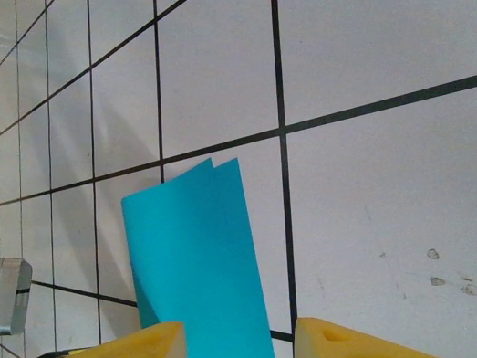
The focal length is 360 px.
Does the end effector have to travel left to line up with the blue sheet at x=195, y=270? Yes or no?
yes
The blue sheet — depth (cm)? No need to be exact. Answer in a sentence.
I'd estimate 22 centimeters.
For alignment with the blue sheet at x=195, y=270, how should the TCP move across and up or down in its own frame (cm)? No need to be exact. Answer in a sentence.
Go 2 centimeters to the left and 6 centimeters down.
